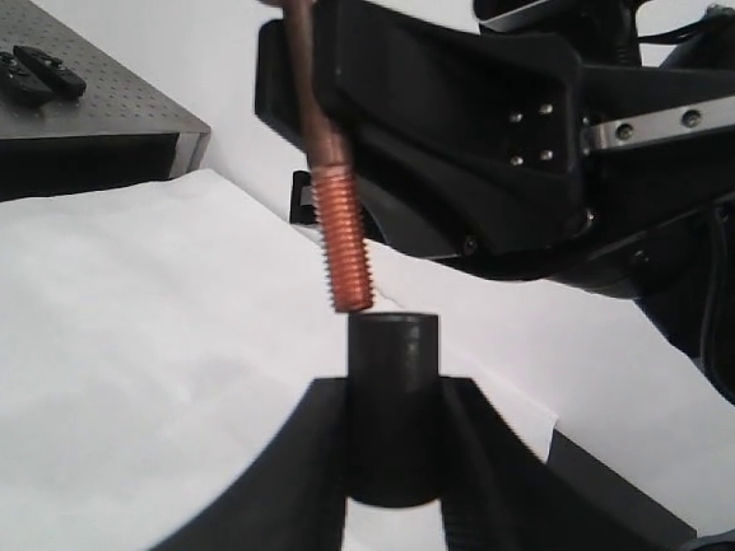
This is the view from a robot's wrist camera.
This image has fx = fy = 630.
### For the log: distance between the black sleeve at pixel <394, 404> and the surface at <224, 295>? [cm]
55.8 cm

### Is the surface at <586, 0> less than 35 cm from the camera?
Yes

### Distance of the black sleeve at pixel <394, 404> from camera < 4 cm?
No

